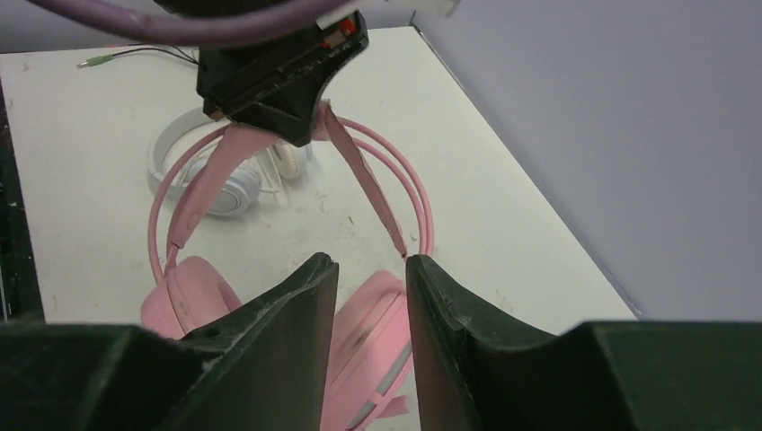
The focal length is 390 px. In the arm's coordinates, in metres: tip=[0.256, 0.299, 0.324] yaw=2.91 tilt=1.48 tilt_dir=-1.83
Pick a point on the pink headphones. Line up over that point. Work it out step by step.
Pink headphones: at (191, 298)
Where the gripper would land: (287, 400)
Error right in the picture ≈ -0.077 m
Error up in the picture ≈ 0.018 m
Picture right, in the arm's axes = (cos(yaw), sin(yaw)) = (cos(2.91), sin(2.91)) = (-0.973, 0.230)
Picture up, in the arm's axes = (-sin(yaw), cos(yaw)) = (-0.230, -0.973)
Move = error right × picture right + error up × picture up = -0.077 × (-0.973, 0.230) + 0.018 × (-0.230, -0.973) = (0.071, -0.035) m
Goal = tip + move = (0.256, 0.299) + (0.071, -0.035) = (0.327, 0.264) m
Distance to move = √(0.071² + (-0.035)²) = 0.079 m
Already lined up (within 0.02 m)? 0.079 ≥ 0.02, so no
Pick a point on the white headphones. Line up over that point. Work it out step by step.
White headphones: at (239, 195)
Where the gripper would land: (287, 400)
Error right in the picture ≈ -0.086 m
Error up in the picture ≈ 0.205 m
Picture right, in the arm's axes = (cos(yaw), sin(yaw)) = (cos(2.91), sin(2.91)) = (-0.973, 0.230)
Picture up, in the arm's axes = (-sin(yaw), cos(yaw)) = (-0.230, -0.973)
Move = error right × picture right + error up × picture up = -0.086 × (-0.973, 0.230) + 0.205 × (-0.230, -0.973) = (0.037, -0.219) m
Goal = tip + move = (0.256, 0.299) + (0.037, -0.219) = (0.293, 0.080) m
Distance to move = √(0.037² + (-0.219)²) = 0.222 m
Already lined up (within 0.02 m)? 0.222 ≥ 0.02, so no
